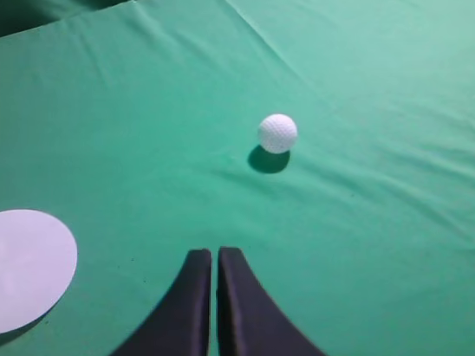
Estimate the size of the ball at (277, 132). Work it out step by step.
Real size: about 4.0 cm
Endpoints: (277, 113), (277, 153)
Size in the image = 153 - 113 = 40 px
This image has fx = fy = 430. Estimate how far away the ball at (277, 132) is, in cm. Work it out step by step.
Depth = focal length * real size / size in the image = 430 * 4.0 / 40 = 43.0 cm
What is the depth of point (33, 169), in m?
0.454
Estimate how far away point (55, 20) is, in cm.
66.2
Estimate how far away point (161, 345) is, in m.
0.072
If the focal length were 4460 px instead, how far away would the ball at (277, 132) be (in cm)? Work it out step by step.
Depth = focal length * real size / size in the image = 4460 * 4.0 / 40 = 446.0 cm
